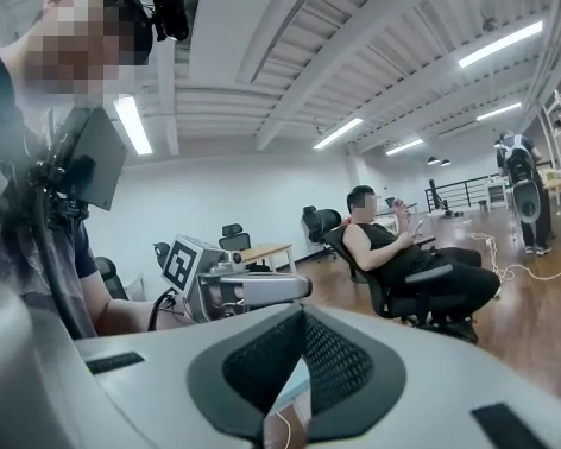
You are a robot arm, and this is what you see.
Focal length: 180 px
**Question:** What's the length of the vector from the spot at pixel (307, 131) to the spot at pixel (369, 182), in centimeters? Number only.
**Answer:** 225.0

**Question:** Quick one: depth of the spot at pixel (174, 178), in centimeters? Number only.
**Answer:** 291.8

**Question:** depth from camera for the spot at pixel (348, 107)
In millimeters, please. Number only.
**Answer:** 2882

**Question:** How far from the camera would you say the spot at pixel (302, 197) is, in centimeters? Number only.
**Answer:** 403.3

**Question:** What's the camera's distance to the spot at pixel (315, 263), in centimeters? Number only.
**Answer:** 370.4

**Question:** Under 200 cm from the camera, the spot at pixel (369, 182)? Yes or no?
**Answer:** no

